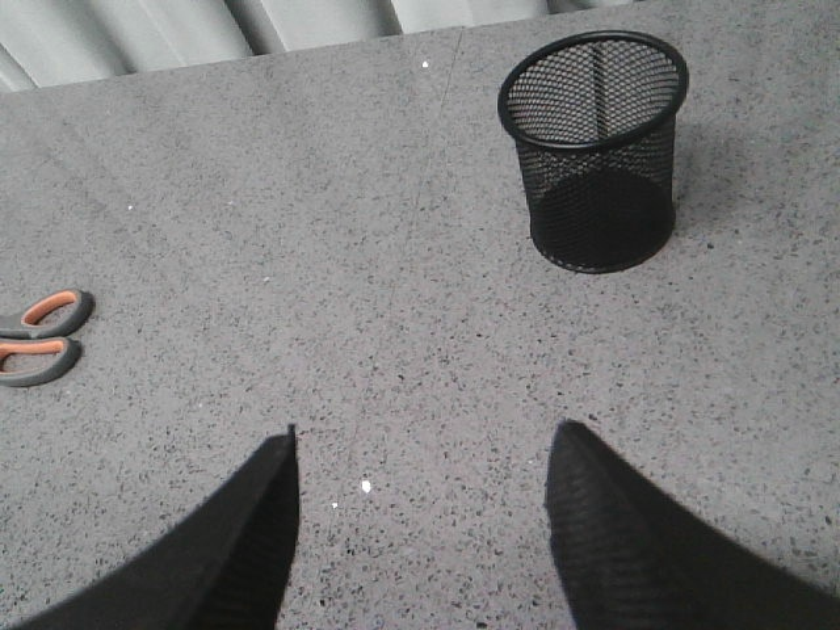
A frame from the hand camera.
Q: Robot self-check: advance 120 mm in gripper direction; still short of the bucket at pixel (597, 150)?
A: yes
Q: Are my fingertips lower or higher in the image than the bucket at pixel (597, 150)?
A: lower
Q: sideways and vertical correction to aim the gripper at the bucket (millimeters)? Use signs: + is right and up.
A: 79, 33
